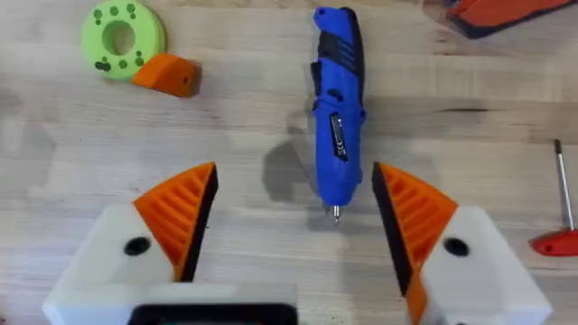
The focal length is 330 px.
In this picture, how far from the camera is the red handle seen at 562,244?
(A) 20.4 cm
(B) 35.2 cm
B
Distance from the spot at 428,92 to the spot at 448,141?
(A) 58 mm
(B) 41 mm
A
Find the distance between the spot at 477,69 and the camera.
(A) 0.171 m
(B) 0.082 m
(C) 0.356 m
C
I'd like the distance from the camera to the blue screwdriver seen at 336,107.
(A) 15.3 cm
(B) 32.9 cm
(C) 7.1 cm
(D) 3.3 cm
B
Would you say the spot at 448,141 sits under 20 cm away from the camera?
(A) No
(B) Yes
A
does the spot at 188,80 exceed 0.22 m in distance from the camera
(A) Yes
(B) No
A
